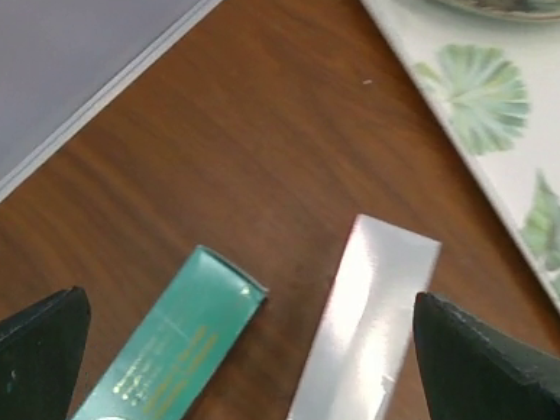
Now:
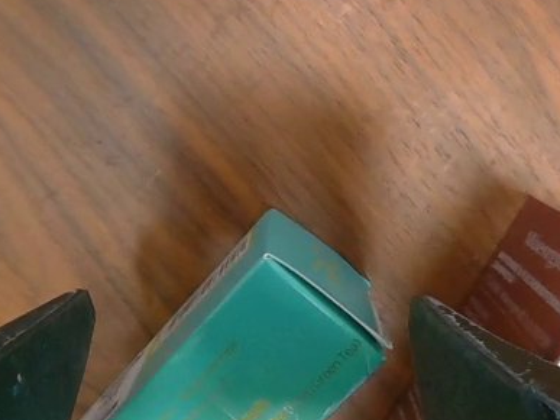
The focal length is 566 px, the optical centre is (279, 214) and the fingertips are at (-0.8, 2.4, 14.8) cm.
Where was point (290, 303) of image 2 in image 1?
[214, 271]
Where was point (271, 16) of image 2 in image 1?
[199, 162]
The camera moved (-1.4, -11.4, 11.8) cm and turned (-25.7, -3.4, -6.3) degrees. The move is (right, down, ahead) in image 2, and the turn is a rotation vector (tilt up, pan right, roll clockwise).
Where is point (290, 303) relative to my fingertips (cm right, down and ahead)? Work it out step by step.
Same point in image 1: (214, 271)
Lens distortion: small
With the camera's turn undone = (214, 271) rotated by (25.7, 3.4, 6.3) degrees = (254, 3)
Parallax in y = 3 - 303 = -300 px
Pixels from centre = 3 - 214 = -211 px
Depth = (focal length × move down - pixels from centre × move ahead) / parallax = (566 × (-11.4) - (-211) × 11.8) / (-300) = (-6452.4 - (-2489.8)) / (-300) = -3962.6 / (-300) = 13.2 cm
Right of the camera = (x - centre x) × depth / focal length = (290 - 279) × 13.2 / 566 = 0.3 cm
Down from the camera = (y - centre y) × depth / focal length = (303 - 214) × 13.2 / 566 = 2.1 cm
Offset = (right, down, depth) - fingertips = (0.3, 2.1, 13.2) - (-0.8, 2.4, 14.8) = (1.1, -0.3, -1.6) cm
Is that point where the fingertips would close? maybe
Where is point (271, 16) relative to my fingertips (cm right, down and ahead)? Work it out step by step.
Same point in image 1: (199, 162)
Lens distortion: small
With the camera's turn undone = (199, 162) rotated by (25.7, 3.4, 6.3) degrees = (246, -132)
Parallax in y = -132 - 16 = -148 px
Pixels from centre = -132 - 214 = -346 px
Depth = (focal length × move down - pixels from centre × move ahead) / parallax = (566 × (-11.4) - (-346) × 11.8) / (-148) = (-6452.4 - (-4082.8)) / (-148) = -2369.6 / (-148) = 16.0 cm
Right of the camera = (x - centre x) × depth / focal length = (271 - 279) × 16.0 / 566 = -0.2 cm
Down from the camera = (y - centre y) × depth / focal length = (16 - 214) × 16.0 / 566 = -5.6 cm
Offset = (right, down, depth) - fingertips = (-0.2, -5.6, 16.0) - (-0.8, 2.4, 14.8) = (0.6, -8.0, 1.2) cm
Is that point where the fingertips would close? no
